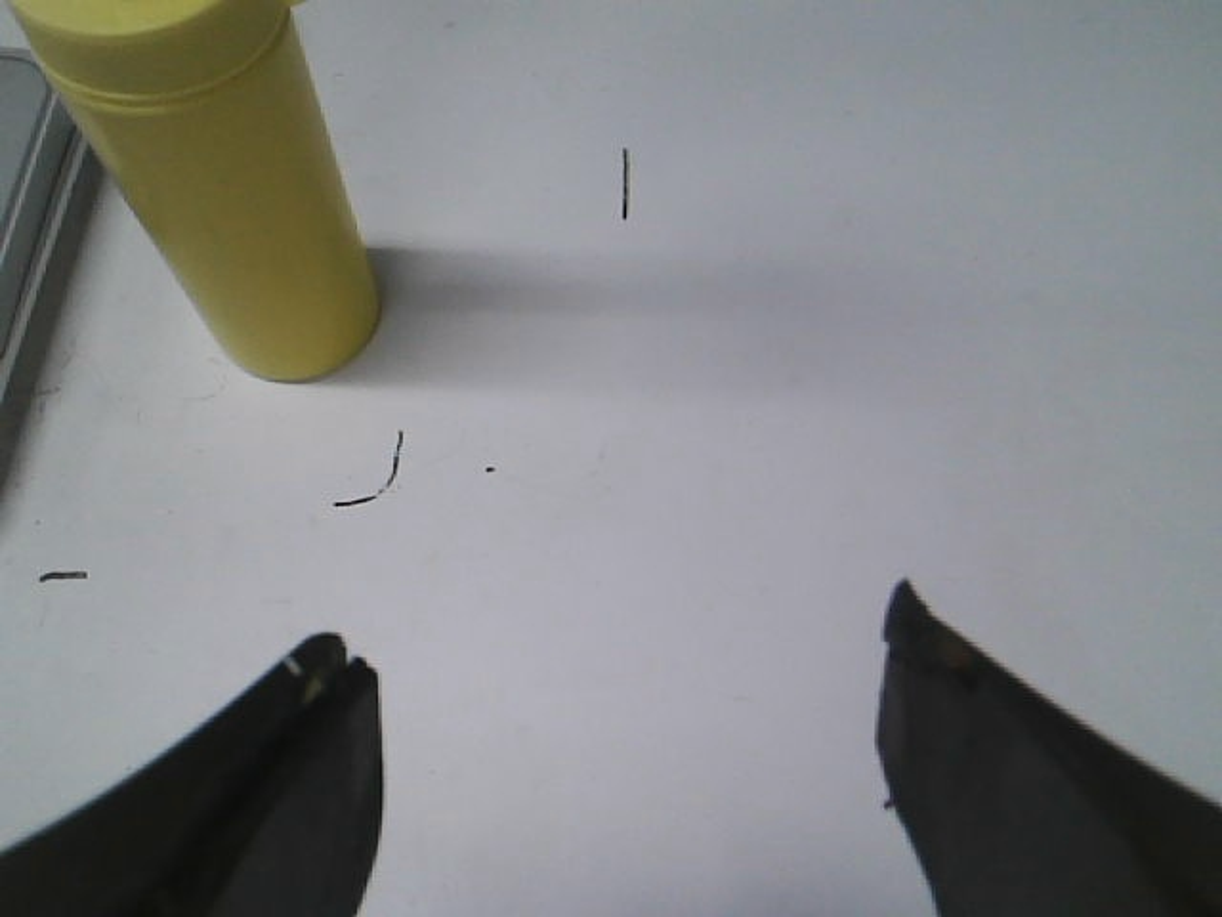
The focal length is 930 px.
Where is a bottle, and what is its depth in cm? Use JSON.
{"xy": [188, 94], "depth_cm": 23.2}
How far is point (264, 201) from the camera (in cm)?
27.2
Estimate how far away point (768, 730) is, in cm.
30.5
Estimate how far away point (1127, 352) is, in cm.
37.3
